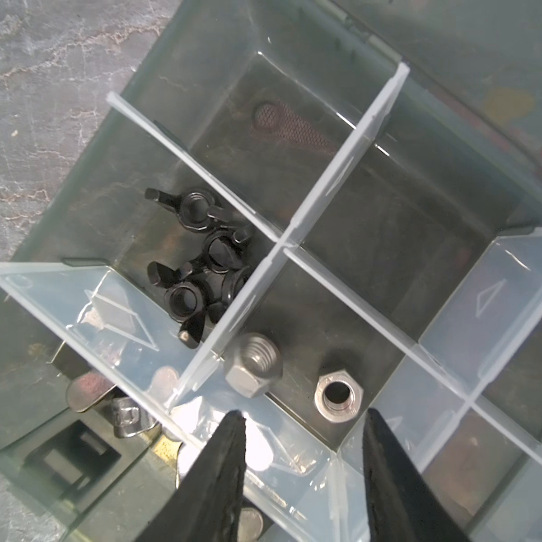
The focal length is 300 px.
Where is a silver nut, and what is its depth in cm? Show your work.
Location: (337, 392)
Opposite edges: (315, 404), (362, 389)
Size in pixels = sqrt((362 - 315)**2 + (404 - 389)**2) = 49 px
Real size ~ 2.3 cm
Distance = focal length * real size / size in pixels = 300 * 2.3 / 49 = 14.1 cm
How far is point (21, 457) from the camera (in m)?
0.12
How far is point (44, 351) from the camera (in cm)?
15.1
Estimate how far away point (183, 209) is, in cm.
14.4
